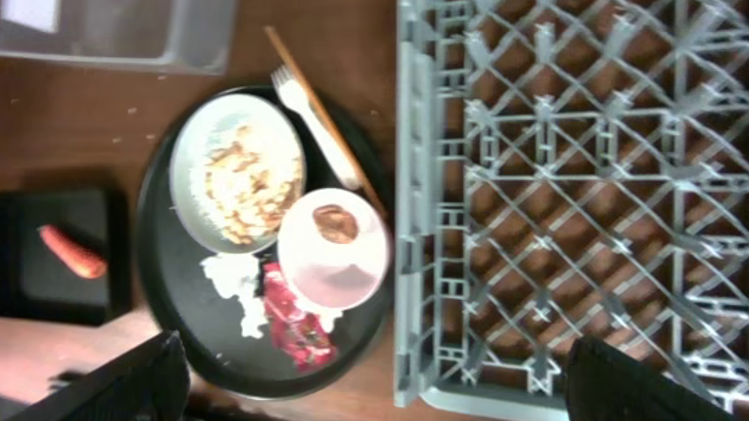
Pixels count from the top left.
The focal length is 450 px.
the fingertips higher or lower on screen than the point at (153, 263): lower
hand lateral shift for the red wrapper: 8.3 cm to the left
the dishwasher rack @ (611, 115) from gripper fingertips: 36.6 cm
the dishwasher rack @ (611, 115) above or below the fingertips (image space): above
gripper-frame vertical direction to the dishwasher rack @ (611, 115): down
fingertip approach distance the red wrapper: 30.3 cm
